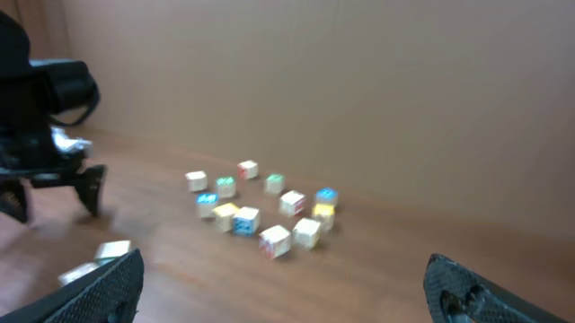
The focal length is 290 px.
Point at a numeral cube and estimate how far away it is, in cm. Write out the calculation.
Pixel: (274, 237)
Edges: (275, 226), (275, 257)
Size in pixels = 257 - 226 = 31 px
Physical size ≈ 4.2 cm
Distance from the camera = focal length * physical size / size in pixels = 290 * 4.2 / 31 = 39.3 cm
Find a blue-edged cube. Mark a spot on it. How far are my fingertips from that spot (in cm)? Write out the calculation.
Where the fingertips would meet: pixel (284, 267), depth ≈ 9.5 cm
Blue-edged cube: pixel (207, 201), depth ≈ 48.5 cm
Ahead = object depth - fingertip depth = 48.5 - 9.5 = 39.0 cm
Right of the fingertips ≈ -12.9 cm
Down from the fingertips ≈ 3.3 cm
Total distance = sqrt(ahead^2 + right^2 + down^2) = sqrt(39.0^2 + (-12.9)^2 + 3.3^2) = 41.2 cm
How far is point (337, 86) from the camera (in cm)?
59.2
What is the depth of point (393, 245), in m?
0.454
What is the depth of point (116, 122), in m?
0.905
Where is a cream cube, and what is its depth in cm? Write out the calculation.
Pixel: (292, 200)
Edges: (279, 203), (304, 203)
Size in pixels = 304 - 279 = 25 px
Physical size ≈ 4.4 cm
Distance from the camera = focal length * physical size / size in pixels = 290 * 4.4 / 25 = 51.0 cm
